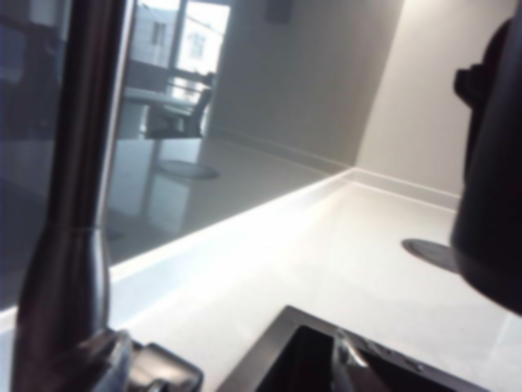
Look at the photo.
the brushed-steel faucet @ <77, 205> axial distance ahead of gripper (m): 0.073
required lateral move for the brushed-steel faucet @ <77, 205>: left
